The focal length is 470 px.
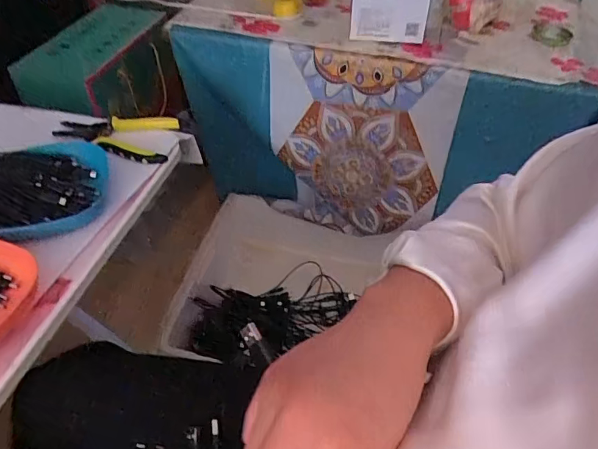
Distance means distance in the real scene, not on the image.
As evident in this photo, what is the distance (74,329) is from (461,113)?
733mm

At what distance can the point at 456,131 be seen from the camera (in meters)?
0.79

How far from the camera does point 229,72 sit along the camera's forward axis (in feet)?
2.68

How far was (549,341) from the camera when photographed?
23.4 cm

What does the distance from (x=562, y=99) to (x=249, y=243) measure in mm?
664

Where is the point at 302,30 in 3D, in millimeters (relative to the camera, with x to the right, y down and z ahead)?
(6, -325, 791)

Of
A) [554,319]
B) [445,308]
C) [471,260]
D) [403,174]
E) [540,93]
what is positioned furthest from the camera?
[403,174]

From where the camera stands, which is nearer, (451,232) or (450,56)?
(451,232)

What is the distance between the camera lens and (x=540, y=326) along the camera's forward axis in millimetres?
242

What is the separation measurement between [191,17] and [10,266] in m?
0.56

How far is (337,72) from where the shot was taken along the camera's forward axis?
2.517 feet

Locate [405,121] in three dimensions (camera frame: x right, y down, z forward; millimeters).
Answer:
(179, -174, 794)

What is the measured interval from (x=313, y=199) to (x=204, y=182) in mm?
231

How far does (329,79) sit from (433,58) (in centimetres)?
16.6

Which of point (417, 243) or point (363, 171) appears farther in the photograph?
point (363, 171)

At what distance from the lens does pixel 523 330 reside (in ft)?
0.81

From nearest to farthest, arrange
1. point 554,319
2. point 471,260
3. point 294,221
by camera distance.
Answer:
1. point 554,319
2. point 471,260
3. point 294,221

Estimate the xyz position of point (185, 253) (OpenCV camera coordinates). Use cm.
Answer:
(-25.5, 6.5, 105.8)

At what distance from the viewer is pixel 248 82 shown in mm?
824

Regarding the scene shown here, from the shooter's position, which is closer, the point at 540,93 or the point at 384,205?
the point at 540,93

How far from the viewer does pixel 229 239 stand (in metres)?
1.06

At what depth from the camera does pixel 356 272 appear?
3.803 ft

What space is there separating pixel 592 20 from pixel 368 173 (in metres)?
0.46
